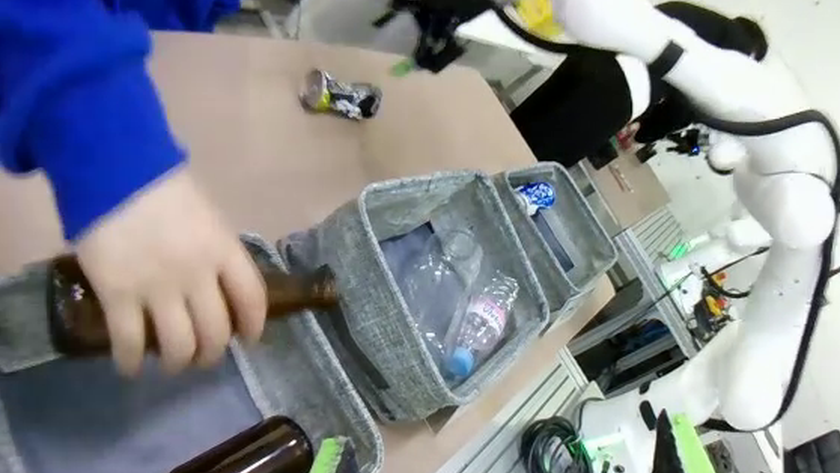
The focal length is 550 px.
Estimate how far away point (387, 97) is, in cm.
82.5
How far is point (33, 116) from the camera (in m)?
0.199
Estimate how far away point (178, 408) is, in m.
0.377
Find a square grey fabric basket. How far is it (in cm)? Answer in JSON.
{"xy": [384, 356], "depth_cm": 48.2}
